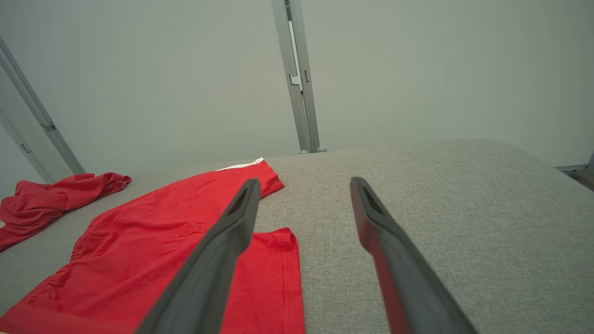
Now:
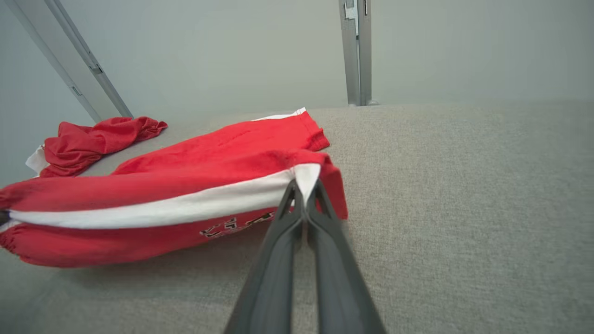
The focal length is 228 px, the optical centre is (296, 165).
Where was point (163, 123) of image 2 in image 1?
[127, 177]
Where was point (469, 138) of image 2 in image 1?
[385, 173]
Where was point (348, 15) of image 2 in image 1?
[293, 81]
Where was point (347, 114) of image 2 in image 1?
[297, 161]
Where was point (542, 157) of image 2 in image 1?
[432, 183]
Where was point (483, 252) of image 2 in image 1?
hidden
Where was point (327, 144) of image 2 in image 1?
[282, 186]
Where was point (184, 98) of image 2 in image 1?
[144, 151]
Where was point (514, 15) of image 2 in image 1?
[415, 80]
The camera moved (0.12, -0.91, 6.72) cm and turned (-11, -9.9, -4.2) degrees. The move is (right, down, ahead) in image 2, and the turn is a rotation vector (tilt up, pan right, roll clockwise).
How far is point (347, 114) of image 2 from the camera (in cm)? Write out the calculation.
Same point in image 1: (297, 161)
Lens distortion: small
With the camera's turn undone = (297, 161) rotated by (11, 9.9, 4.2) degrees = (339, 118)
Shift in x = 339 - 347 = -8 px, too small to triangulate
Depth ≈ 36.0 cm
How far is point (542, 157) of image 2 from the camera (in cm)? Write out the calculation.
Same point in image 1: (432, 183)
Lens distortion: too large to triangulate
Depth ≈ 21.1 cm
